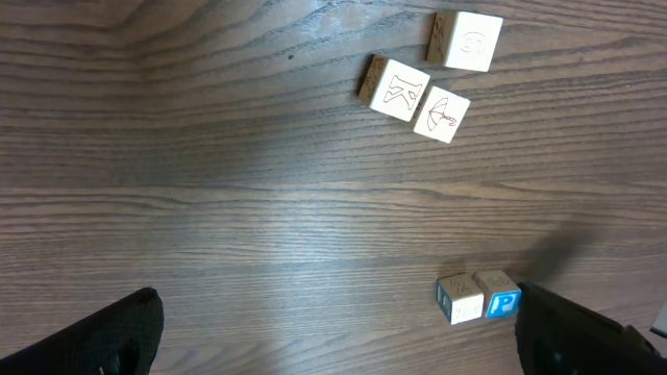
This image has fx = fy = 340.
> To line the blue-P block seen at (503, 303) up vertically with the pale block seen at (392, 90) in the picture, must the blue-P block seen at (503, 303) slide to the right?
no
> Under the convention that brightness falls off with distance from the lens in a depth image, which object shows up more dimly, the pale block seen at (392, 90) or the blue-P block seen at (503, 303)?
the blue-P block
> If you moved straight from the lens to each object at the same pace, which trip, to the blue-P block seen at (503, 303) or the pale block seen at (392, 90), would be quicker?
the pale block
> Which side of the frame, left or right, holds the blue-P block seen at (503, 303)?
right
